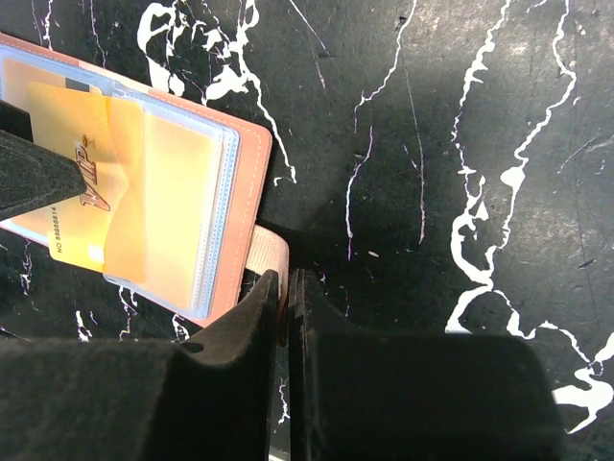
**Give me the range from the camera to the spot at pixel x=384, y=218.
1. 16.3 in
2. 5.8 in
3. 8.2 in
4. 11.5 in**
2. 5.8 in

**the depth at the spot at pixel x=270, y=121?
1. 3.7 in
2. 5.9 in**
2. 5.9 in

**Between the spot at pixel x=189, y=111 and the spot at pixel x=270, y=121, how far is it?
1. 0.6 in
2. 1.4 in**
2. 1.4 in

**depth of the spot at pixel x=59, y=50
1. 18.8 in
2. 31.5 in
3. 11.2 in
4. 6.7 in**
4. 6.7 in

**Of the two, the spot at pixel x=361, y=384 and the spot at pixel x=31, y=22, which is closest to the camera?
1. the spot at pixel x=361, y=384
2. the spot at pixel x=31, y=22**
1. the spot at pixel x=361, y=384

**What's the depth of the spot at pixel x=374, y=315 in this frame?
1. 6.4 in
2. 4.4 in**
1. 6.4 in

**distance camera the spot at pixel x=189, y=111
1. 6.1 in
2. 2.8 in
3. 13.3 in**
1. 6.1 in

